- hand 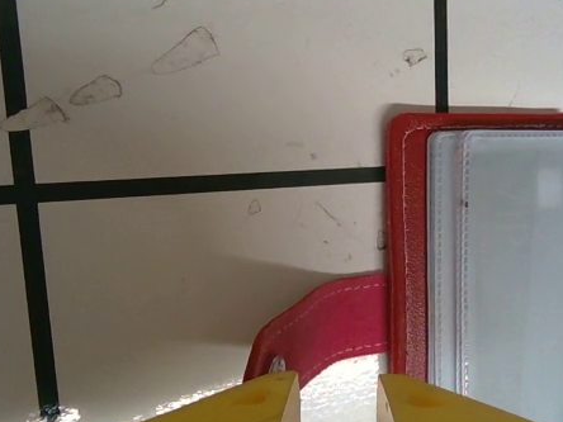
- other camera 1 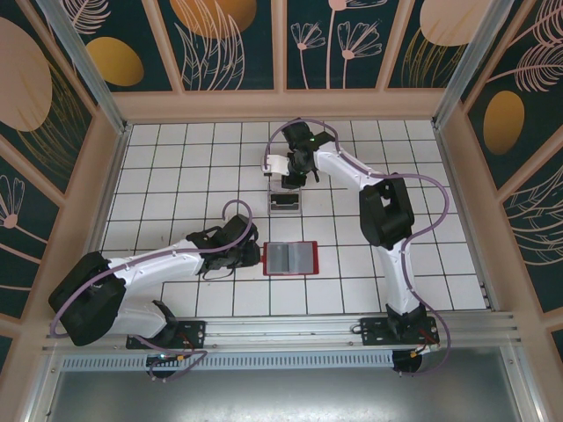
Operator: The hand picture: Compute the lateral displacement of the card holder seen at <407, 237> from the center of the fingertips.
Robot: right: 1.8 centimetres
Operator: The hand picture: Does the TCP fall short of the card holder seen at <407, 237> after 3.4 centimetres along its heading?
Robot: yes
